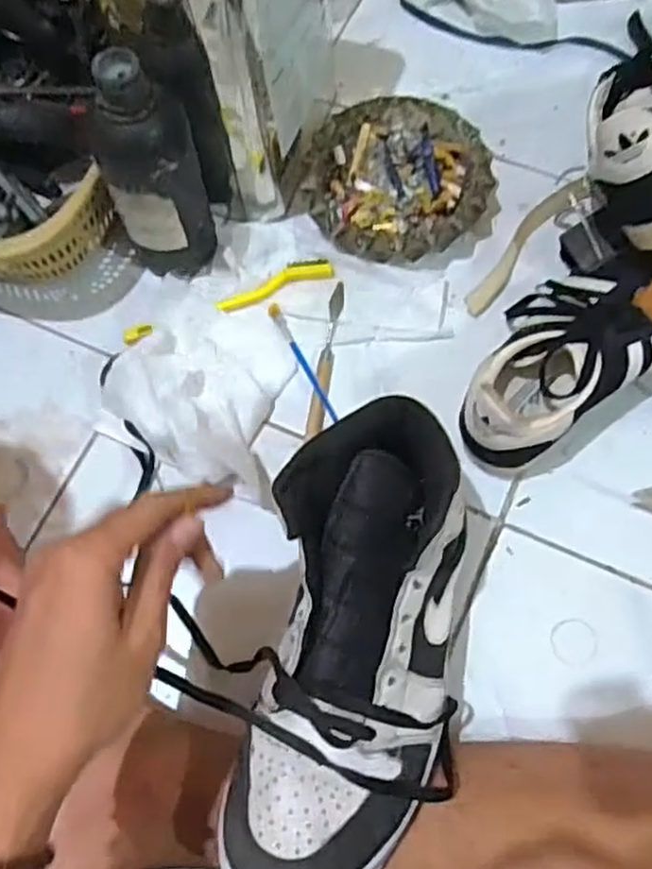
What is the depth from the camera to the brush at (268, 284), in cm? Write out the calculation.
Edges: (216, 305), (332, 264)
Actual span across the line of sight ≈ 9.8 cm
Span in the image = √((332 - 216)² + (305 - 264)²) = 123 px
Focal length ≈ 710 px
Depth = focal length × actual span / span in the image = 710 × 9.8 / 123 = 56.6 cm
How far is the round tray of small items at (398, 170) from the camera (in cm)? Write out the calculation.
Edges: (299, 185), (496, 185)
Actual span across the line of sight ≈ 16.0 cm
Span in the image = 496 - 299 = 197 px
Depth = focal length × actual span / span in the image = 710 × 16.0 / 197 = 57.7 cm
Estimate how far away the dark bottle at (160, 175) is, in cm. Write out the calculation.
Edges: (118, 46), (182, 275)
Actual span across the line of sight ≈ 16.7 cm
Span in the image = √((182 - 118)² + (275 - 46)²) = 238 px
Depth = focal length × actual span / span in the image = 710 × 16.7 / 238 = 49.8 cm
